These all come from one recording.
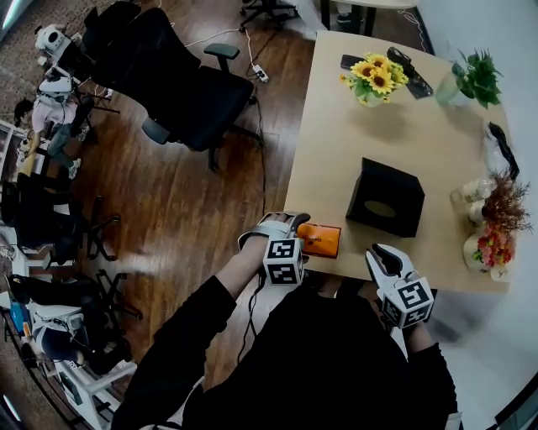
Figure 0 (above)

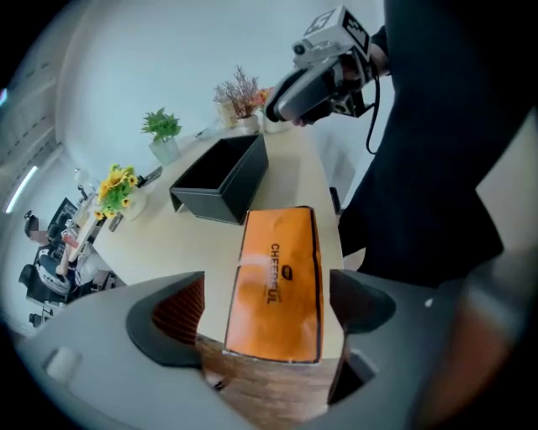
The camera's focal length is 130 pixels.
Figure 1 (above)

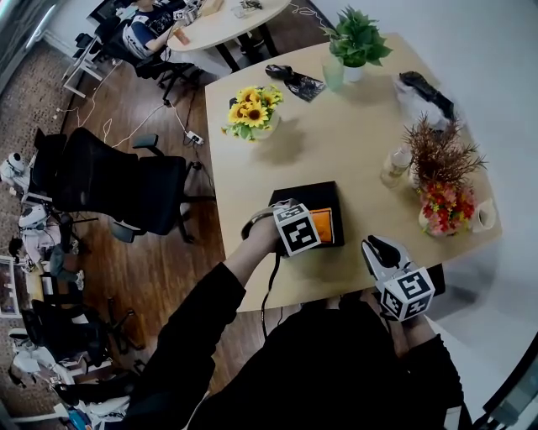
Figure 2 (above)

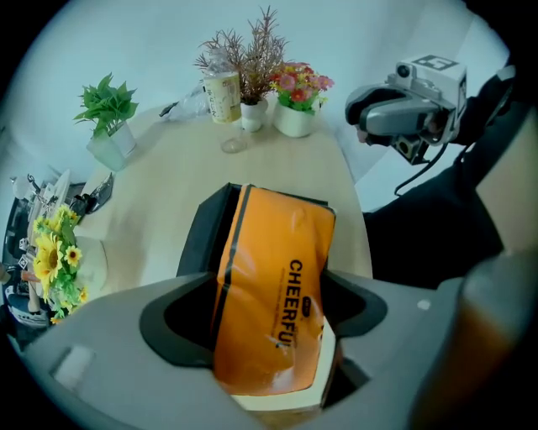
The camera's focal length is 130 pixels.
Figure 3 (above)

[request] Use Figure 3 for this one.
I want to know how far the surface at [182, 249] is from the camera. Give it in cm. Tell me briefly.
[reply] About 19.7 cm.
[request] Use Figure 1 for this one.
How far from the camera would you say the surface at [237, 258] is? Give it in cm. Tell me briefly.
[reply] About 19.9 cm.
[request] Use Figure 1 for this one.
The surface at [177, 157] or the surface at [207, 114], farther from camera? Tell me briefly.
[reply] That's the surface at [207, 114].
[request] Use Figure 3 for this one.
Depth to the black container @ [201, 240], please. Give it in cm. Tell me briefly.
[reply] The camera is 13.1 cm from the black container @ [201, 240].
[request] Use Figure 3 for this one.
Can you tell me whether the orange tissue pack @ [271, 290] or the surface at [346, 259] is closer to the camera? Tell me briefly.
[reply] That would be the orange tissue pack @ [271, 290].
